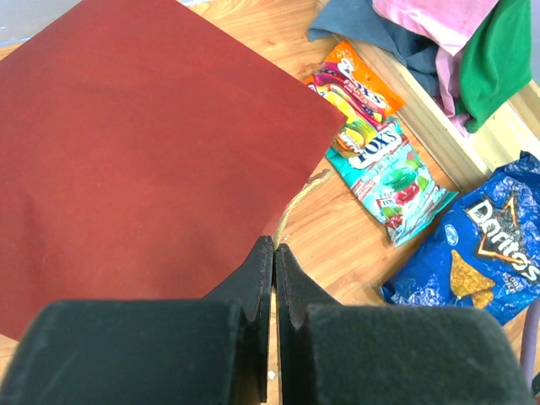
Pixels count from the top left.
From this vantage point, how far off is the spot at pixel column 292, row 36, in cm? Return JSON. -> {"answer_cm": 50.0}
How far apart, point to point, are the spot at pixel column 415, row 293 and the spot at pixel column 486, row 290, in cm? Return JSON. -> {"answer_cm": 11.2}
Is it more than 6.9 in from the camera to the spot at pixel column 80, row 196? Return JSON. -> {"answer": true}
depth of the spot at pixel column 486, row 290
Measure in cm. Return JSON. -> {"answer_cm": 43.9}
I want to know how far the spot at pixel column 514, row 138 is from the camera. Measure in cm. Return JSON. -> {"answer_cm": 58.0}
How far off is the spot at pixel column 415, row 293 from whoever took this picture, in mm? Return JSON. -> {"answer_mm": 412}
